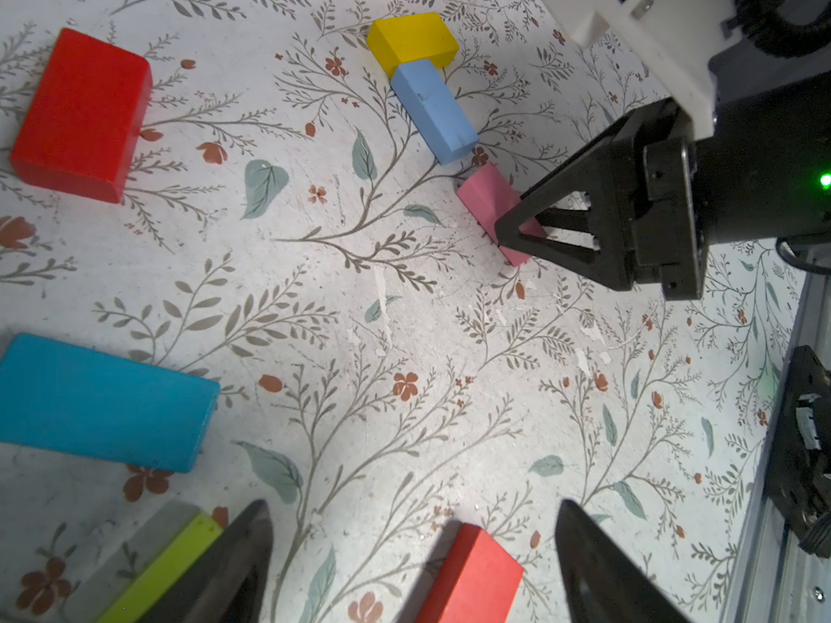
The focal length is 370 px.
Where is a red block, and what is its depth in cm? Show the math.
Location: (469, 586)
Edges: (435, 579), (509, 612)
Span in pixels = √((509 - 435)² + (612 - 579)²) = 81 px
Actual span ≈ 3.3 cm
Depth = focal length × actual span / span in pixels = 370 × 3.3 / 81 = 15.1 cm
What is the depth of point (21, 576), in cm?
10.9
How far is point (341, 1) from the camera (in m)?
0.24
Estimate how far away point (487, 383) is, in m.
0.20
